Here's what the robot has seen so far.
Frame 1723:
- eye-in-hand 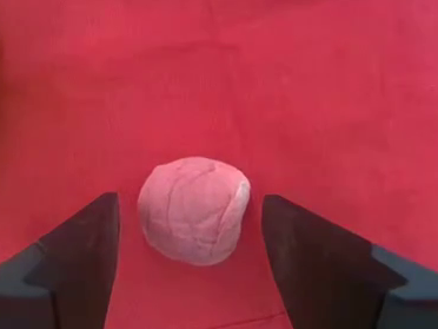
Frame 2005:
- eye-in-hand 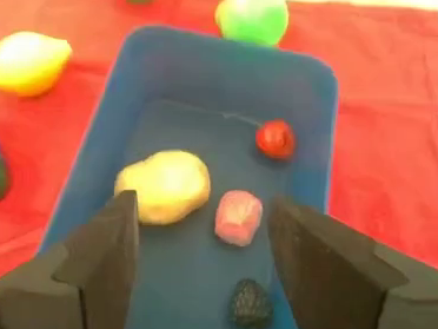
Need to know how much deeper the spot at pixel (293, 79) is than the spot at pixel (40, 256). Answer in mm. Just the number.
181

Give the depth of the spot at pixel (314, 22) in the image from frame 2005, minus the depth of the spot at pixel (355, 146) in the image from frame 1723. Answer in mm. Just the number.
207

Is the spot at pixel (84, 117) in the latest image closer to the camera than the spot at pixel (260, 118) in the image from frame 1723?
Nope

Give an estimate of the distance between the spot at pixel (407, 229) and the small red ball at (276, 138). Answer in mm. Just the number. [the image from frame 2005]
101

